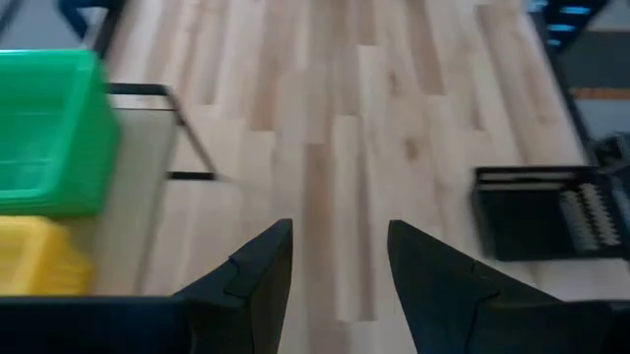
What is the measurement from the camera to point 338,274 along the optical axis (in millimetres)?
378

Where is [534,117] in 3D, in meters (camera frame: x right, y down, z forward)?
(0.335, -0.096, 0.488)

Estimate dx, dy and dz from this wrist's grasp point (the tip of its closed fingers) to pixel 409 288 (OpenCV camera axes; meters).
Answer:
(0.015, 0.011, -0.022)

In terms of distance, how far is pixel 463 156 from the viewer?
0.453 m

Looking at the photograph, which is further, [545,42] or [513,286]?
[545,42]

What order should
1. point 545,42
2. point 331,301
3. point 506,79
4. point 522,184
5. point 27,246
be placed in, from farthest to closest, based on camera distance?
point 545,42, point 506,79, point 522,184, point 331,301, point 27,246

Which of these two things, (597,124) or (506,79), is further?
(597,124)

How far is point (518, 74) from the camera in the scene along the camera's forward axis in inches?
20.71

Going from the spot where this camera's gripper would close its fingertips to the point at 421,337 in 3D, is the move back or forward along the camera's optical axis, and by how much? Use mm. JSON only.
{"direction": "back", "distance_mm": 27}

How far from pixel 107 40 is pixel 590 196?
74.4 centimetres

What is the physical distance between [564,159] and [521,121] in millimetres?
81

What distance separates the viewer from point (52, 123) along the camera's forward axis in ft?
0.864

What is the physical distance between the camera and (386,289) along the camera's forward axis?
37.2 cm

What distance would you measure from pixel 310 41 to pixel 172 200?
0.343m

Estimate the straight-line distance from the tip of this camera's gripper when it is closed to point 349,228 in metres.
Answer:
0.298

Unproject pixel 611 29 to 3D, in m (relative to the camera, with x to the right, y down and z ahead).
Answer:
(1.705, -0.874, 1.832)

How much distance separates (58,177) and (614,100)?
2.229 metres

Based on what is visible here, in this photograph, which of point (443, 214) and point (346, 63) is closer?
point (443, 214)

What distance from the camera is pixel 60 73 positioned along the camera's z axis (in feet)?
0.768

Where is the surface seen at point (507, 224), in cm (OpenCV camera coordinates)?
(24.6, 5.8, 40.9)

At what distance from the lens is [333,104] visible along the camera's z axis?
0.486 m

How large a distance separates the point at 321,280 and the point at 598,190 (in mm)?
353

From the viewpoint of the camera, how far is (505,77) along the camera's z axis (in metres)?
0.522

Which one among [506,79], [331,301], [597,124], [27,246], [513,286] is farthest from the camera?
[597,124]

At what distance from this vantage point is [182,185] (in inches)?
16.57

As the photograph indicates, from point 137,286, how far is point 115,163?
10.5 cm

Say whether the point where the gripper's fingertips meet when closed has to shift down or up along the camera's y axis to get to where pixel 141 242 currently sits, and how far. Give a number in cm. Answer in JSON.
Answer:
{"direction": "down", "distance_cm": 2.8}
